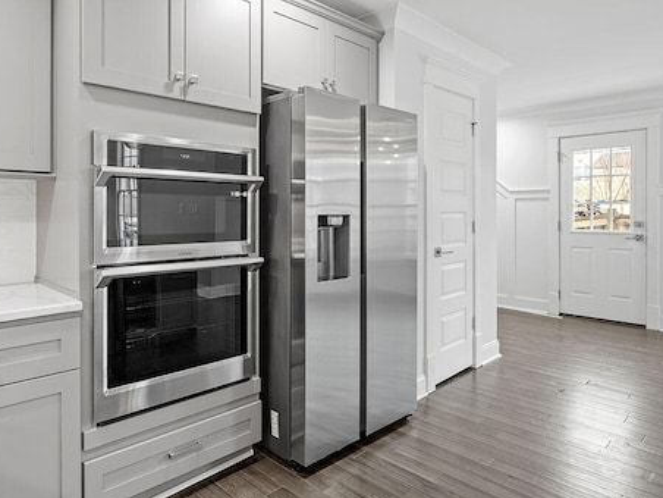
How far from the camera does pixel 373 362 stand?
2.78 m

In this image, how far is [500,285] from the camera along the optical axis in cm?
683

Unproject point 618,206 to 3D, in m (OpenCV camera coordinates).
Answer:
(3.35, -0.51, 5.89)

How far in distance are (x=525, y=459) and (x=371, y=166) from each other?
1.79 m

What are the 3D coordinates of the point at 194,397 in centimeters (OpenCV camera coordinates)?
(-66, 70, 219)

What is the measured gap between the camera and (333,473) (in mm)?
2428

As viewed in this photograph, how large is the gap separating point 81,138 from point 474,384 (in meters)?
3.27

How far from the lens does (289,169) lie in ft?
7.70

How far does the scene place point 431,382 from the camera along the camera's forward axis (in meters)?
3.59

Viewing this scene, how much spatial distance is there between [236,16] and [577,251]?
17.6ft

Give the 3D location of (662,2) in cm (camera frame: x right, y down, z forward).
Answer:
(212, -160, 320)

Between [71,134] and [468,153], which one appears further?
[468,153]

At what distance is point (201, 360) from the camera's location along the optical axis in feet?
7.25

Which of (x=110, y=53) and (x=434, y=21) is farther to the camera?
(x=434, y=21)

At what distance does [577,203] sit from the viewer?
20.2 feet

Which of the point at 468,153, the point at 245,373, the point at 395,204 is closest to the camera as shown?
the point at 245,373

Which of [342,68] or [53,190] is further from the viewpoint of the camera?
[342,68]

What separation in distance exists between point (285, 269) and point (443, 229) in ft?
5.63

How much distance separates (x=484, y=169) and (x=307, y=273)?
245 centimetres

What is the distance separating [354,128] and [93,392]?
1811 millimetres

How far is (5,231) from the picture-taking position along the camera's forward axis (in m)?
2.15

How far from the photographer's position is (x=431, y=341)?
3.58 metres

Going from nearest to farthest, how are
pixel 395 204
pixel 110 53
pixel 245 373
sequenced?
1. pixel 110 53
2. pixel 245 373
3. pixel 395 204
